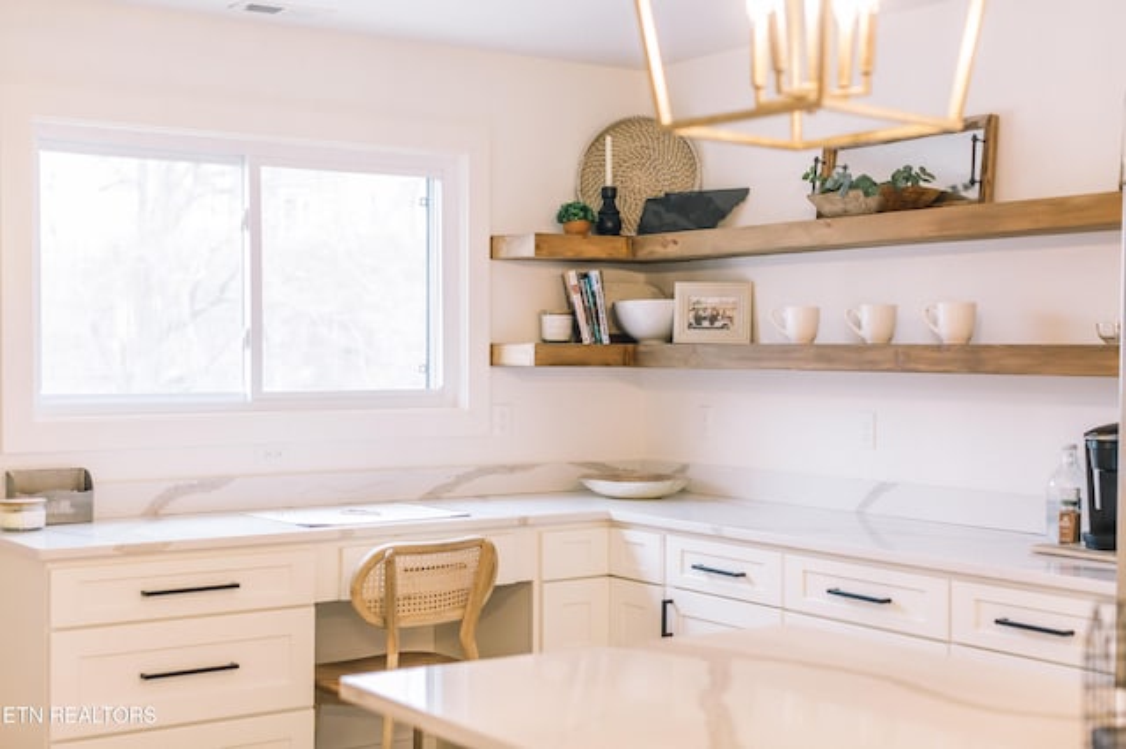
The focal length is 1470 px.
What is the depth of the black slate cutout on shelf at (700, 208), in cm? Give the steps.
Edges: (641, 210), (743, 202)
True size ~ 34.2 cm
Size in pixels = sqrt((743 - 641)**2 + (210 - 202)**2) = 102 px
Depth = focal length * true size / size in pixels = 1470 * 34.2 / 102 = 492.9 cm
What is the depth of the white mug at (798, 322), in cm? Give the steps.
Edges: (770, 319), (820, 319)
True size ~ 15.1 cm
Size in pixels = 820 - 770 = 50 px
Depth = focal length * true size / size in pixels = 1470 * 15.1 / 50 = 443.9 cm
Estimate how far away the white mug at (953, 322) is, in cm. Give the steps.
Edges: (924, 319), (976, 319)
True size ~ 14.0 cm
Size in pixels = 976 - 924 = 52 px
Depth = focal length * true size / size in pixels = 1470 * 14.0 / 52 = 395.8 cm
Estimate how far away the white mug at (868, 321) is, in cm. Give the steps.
Edges: (846, 322), (896, 322)
True size ~ 14.2 cm
Size in pixels = 896 - 846 = 50 px
Depth = focal length * true size / size in pixels = 1470 * 14.2 / 50 = 417.5 cm
